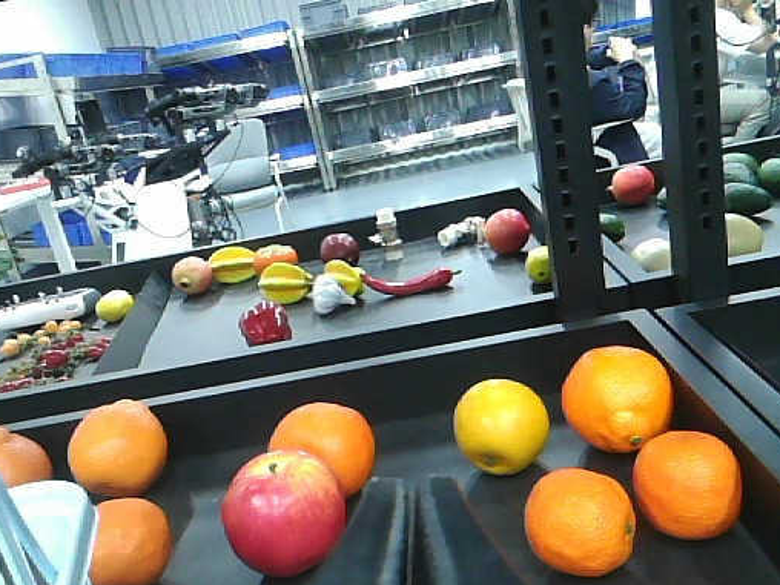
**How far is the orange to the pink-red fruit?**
Approximately 21.8 cm.

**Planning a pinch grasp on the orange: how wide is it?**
Approximately 7.5 cm.

